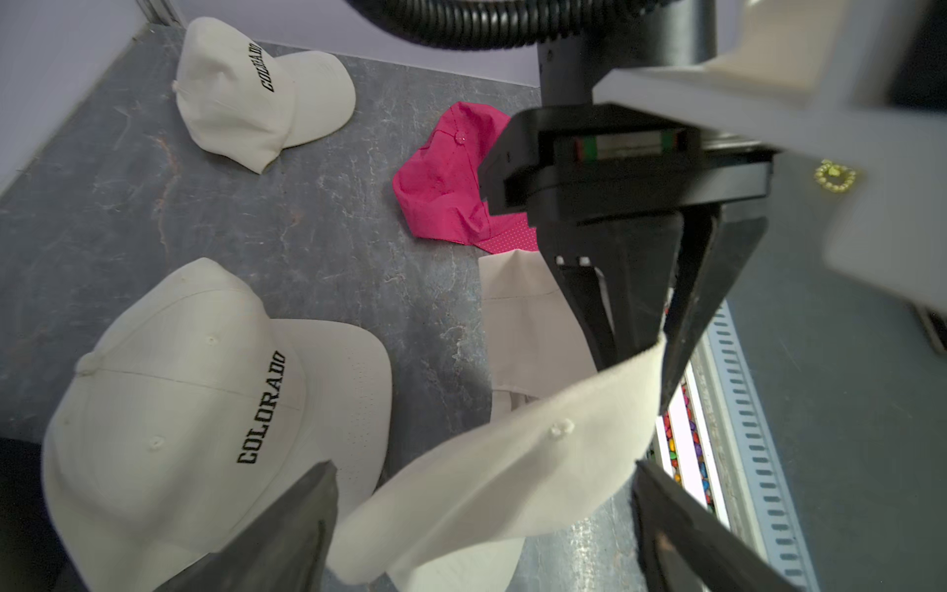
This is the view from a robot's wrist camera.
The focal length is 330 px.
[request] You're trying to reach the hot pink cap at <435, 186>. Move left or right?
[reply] I'm going with left.
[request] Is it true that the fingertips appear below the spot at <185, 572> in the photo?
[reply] No.
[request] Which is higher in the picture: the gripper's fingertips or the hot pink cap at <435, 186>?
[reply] The hot pink cap at <435, 186> is higher in the picture.
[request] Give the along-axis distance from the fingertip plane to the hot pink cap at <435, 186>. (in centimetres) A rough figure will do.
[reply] 36 cm.
